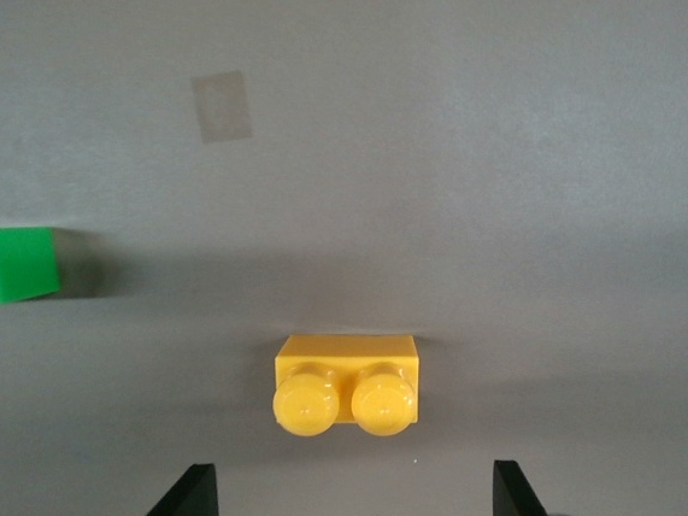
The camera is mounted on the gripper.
<question>The green two-stud brick @ 28,271 stays where it is. Does the small yellow-orange two-stud plastic block @ 333,379 need to be moved left or right to reach it?</question>
<answer>Left.</answer>
<question>Down or up in the picture: which way must the green two-stud brick @ 28,271 go to end up at the small yellow-orange two-stud plastic block @ 333,379?</question>
<answer>Down.</answer>
